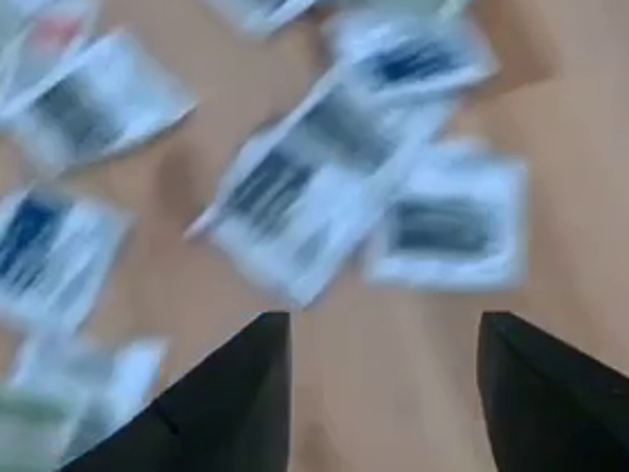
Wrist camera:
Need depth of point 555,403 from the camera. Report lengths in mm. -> about 77mm
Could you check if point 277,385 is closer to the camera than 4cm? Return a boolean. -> false
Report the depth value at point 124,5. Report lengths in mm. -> about 298mm
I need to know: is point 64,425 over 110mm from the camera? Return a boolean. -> true
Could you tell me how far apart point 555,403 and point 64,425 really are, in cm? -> about 20cm
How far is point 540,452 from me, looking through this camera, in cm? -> about 8cm
